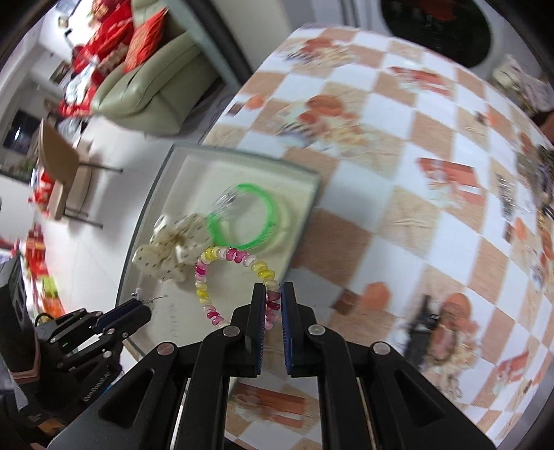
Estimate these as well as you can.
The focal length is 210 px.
How far away from the viewer does pixel <98, 209> sit? Answer in a sentence. -> The depth is 1.291 m.
Camera distance of pixel <264, 144>? Tell me briefly. -> Roughly 0.258 m.
Please report the distance between the lens and pixel <245, 396>. Tell me briefly. -> Approximately 0.211 m.
What's the depth of pixel <314, 145> in this frame? Answer in a sentence. -> That's 0.238 m.
what's the real distance pixel <194, 126> to pixel <245, 396>
Tell me briefly. -> About 1.274 m, straight-line.
Q: distance between pixel <271, 213> and pixel <265, 216>? Tell me briefly. -> Straight line: 0.016 m.
Can you tell how far pixel <194, 126> is from the camera? Tell me briefly. -> Approximately 1.070 m.
How far into the scene is pixel <265, 216>, counting from the camera? Tell me briefly. -> Around 0.237 m.
